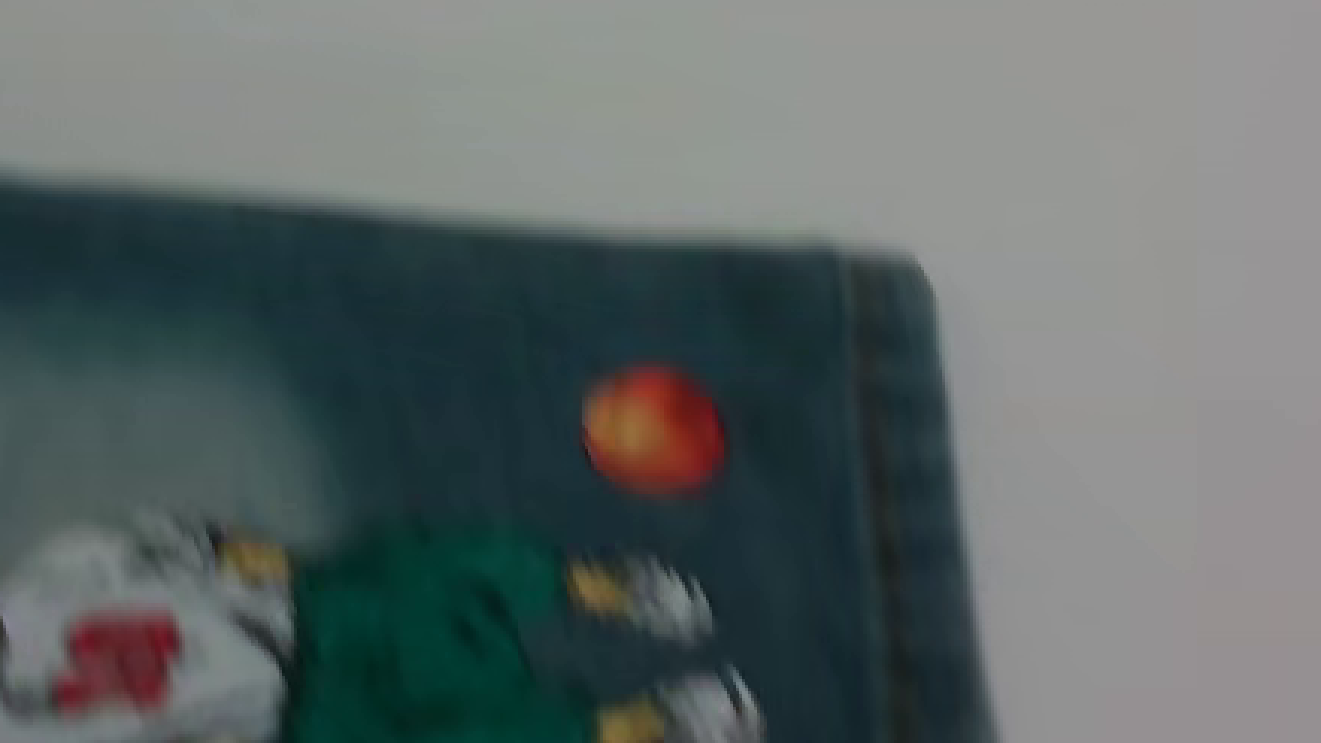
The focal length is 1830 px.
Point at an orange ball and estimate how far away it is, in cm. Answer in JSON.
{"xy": [655, 429], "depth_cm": 36.2}
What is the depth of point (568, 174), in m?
0.424
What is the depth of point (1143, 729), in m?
0.314
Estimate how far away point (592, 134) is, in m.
0.432
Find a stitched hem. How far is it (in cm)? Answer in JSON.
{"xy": [907, 577], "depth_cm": 33.5}
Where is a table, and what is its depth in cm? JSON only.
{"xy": [1149, 186], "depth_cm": 40.6}
